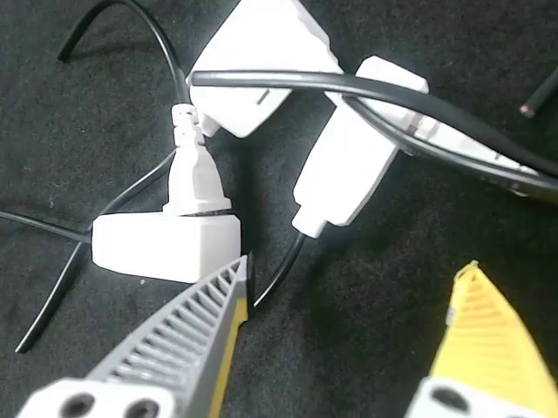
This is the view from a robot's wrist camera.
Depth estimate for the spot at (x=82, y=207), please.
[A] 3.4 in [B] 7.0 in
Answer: [B]
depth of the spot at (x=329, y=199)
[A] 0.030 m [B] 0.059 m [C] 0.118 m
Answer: [C]
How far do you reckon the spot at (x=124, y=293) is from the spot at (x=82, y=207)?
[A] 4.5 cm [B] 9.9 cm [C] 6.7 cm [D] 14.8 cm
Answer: [A]
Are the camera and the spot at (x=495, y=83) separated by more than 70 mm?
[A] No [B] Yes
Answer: [B]
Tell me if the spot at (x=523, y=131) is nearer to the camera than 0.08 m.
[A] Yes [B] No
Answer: [B]
